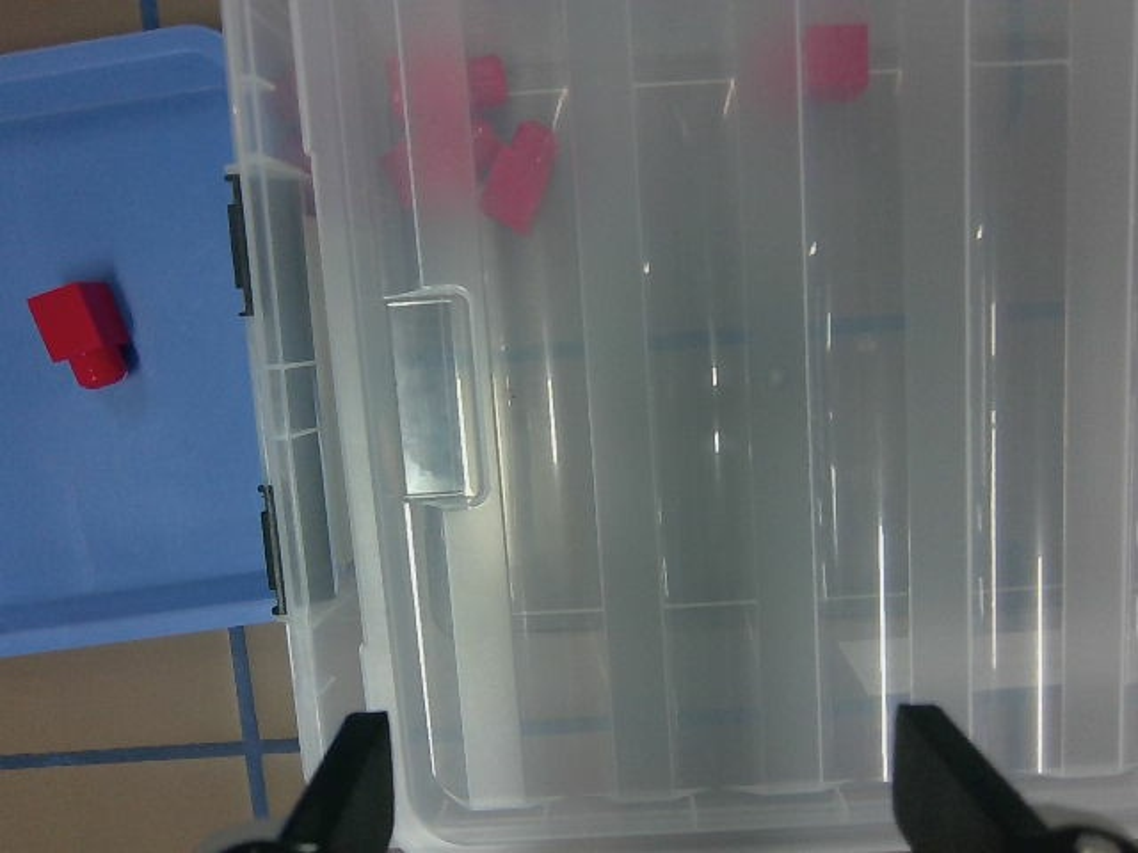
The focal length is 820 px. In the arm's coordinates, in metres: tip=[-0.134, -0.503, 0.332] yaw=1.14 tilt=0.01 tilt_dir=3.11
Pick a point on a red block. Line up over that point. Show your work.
Red block: at (77, 315)
Going straight down, the gripper lands at: (601, 469)
Error right in the picture ≈ -0.289 m
Error up in the picture ≈ 0.096 m
Picture right, in the arm's axes = (cos(yaw), sin(yaw)) = (cos(1.14), sin(1.14)) = (0.418, 0.909)
Picture up, in the arm's axes = (-sin(yaw), cos(yaw)) = (-0.909, 0.418)
Move = error right × picture right + error up × picture up = -0.289 × (0.418, 0.909) + 0.096 × (-0.909, 0.418) = (-0.208, -0.223) m
New position = tip + move = (-0.134, -0.503) + (-0.208, -0.223) = (-0.342, -0.726) m
Distance to move = √((-0.208)² + (-0.223)²) = 0.305 m
Lined up already (within 0.02 m)? 0.305 ≥ 0.02, so no
